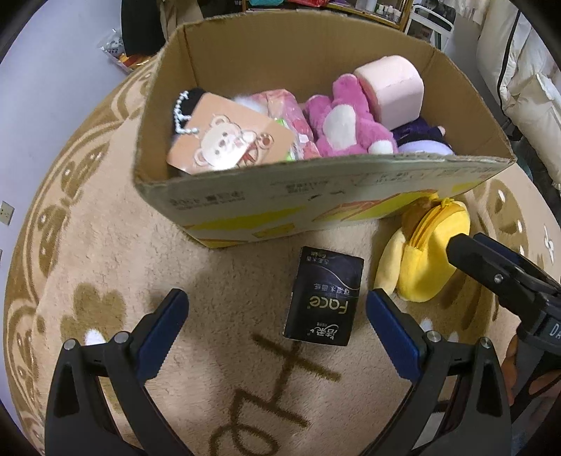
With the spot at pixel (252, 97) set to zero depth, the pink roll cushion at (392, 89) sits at -0.049m.
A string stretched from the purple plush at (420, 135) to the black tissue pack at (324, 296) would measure 0.157m.
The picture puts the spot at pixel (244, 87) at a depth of 0.169m.
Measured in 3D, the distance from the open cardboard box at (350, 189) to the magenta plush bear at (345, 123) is 0.086m.
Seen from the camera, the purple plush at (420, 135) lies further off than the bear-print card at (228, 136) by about 0.055m.
